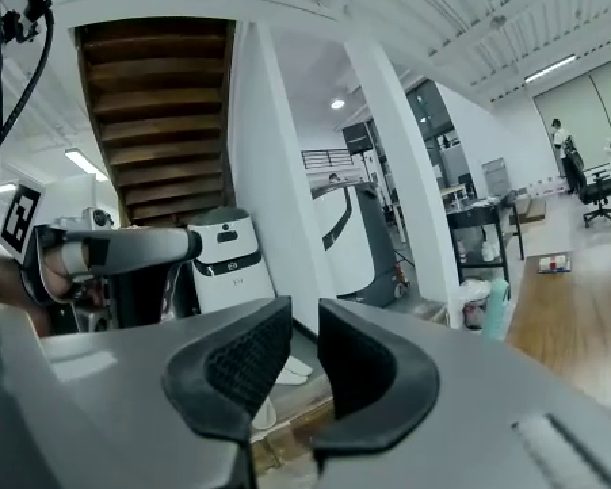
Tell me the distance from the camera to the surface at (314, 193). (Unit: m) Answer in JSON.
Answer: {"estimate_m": 1.49}
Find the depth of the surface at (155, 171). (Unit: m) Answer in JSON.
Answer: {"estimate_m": 1.80}
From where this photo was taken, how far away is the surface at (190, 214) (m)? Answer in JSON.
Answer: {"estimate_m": 2.35}
